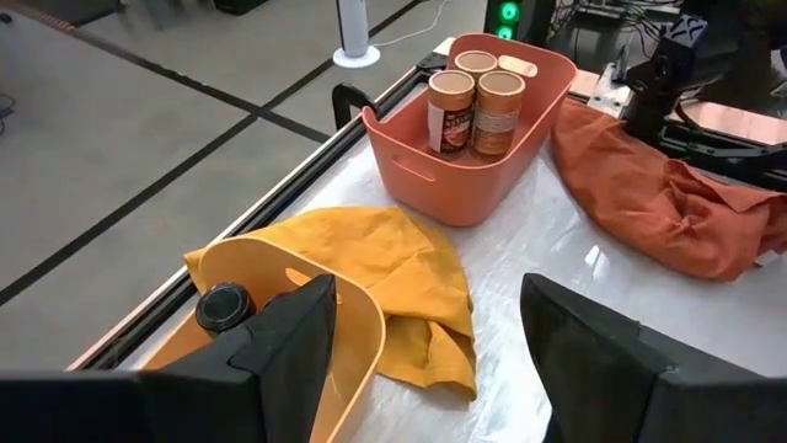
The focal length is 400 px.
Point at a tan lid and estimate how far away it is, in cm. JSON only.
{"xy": [449, 81], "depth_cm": 51.3}
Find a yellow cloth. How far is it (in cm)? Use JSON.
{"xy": [367, 241], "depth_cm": 45.0}
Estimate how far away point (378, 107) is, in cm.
63.8
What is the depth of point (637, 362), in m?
0.062
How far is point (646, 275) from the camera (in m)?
0.449
